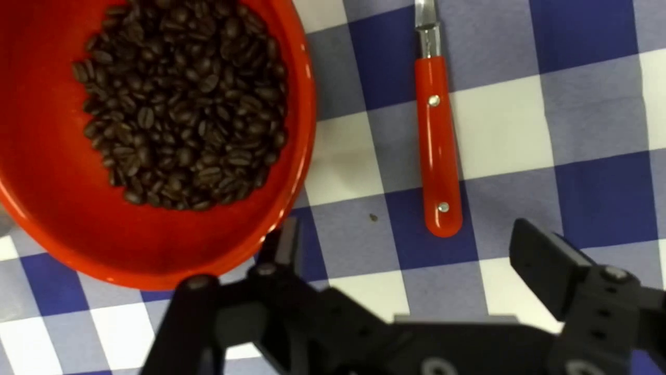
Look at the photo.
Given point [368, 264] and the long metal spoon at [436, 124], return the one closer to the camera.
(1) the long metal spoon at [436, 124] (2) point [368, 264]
1
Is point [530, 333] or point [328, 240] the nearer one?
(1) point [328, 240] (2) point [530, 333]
2
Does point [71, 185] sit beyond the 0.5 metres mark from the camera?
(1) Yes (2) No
2
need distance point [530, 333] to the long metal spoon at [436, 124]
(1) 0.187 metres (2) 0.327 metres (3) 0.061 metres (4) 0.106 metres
4
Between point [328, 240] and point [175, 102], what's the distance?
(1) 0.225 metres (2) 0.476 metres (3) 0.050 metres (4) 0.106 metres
4
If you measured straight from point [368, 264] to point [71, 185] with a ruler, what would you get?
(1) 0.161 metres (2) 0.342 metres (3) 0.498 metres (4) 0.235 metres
1
